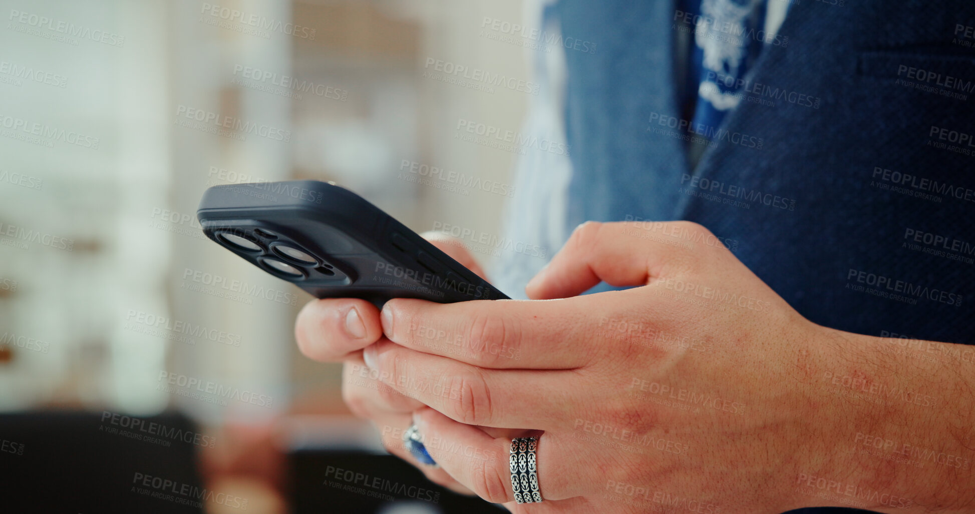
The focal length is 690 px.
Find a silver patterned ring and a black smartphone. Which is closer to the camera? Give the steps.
Silver patterned ring: at (525, 470), depth ≈ 22.5 cm
Black smartphone: at (334, 242), depth ≈ 19.7 cm
Depths: 19.7 < 22.5
Closer to the camera: black smartphone
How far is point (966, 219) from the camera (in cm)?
26.6
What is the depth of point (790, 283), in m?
0.278
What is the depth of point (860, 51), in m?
0.263
